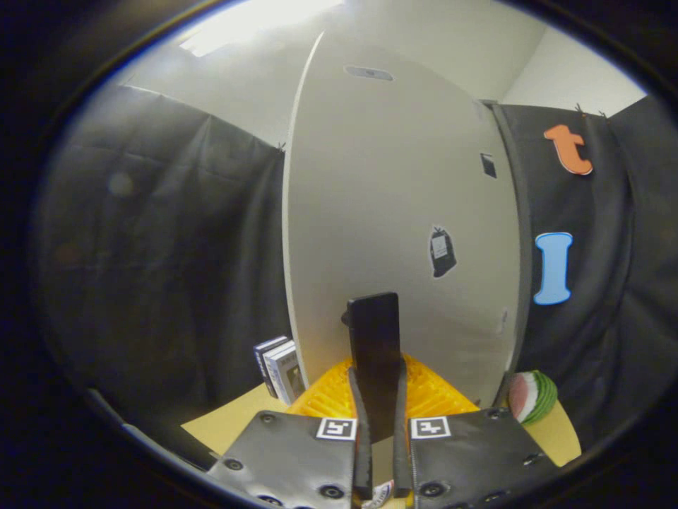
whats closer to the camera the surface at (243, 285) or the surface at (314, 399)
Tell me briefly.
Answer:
Looks like the surface at (314, 399).
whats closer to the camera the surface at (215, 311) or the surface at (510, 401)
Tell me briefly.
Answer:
Looks like the surface at (510, 401).
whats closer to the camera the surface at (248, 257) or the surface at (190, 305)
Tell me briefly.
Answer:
Looks like the surface at (190, 305).
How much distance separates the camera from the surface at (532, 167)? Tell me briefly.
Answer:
Around 58.2 cm.
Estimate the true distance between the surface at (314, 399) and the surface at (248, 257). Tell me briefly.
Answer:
93.8 cm
